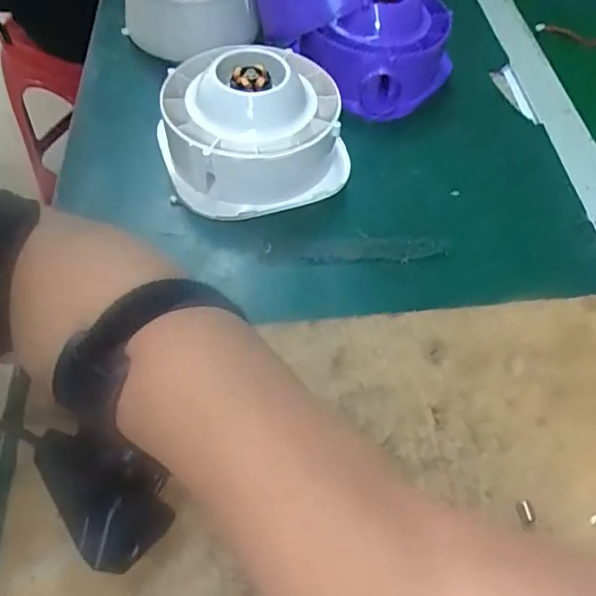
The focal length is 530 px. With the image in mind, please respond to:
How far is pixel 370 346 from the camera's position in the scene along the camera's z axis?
32.2cm

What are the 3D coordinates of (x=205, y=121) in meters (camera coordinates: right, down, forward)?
(-0.064, -0.123, 0.367)

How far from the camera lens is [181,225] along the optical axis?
1.240 ft

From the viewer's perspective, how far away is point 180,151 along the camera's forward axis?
0.370 metres

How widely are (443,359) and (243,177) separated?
0.185 metres

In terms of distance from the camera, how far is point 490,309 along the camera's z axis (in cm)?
33.9

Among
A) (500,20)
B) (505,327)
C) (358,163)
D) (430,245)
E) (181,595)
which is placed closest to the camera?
(181,595)

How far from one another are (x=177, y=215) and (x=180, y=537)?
222mm

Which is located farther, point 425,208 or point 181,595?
point 425,208

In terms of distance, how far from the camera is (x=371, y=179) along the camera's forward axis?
0.421 m

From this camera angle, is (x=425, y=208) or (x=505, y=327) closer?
(x=505, y=327)

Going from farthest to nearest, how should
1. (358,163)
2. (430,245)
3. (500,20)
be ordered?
1. (500,20)
2. (358,163)
3. (430,245)

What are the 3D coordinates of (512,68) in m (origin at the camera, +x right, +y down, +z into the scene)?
(0.203, -0.218, 0.499)

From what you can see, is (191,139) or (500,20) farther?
(500,20)

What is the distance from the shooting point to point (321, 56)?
43.4cm

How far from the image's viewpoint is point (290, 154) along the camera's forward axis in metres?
0.354

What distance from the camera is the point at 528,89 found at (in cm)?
48.4

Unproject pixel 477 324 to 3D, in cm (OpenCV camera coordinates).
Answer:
(11.4, 1.7, 33.4)

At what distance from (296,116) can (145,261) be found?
0.561 feet

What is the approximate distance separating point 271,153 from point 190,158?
58mm

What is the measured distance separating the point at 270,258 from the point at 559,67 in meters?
0.415

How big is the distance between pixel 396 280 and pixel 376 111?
180mm

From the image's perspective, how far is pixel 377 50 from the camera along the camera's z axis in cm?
43.4
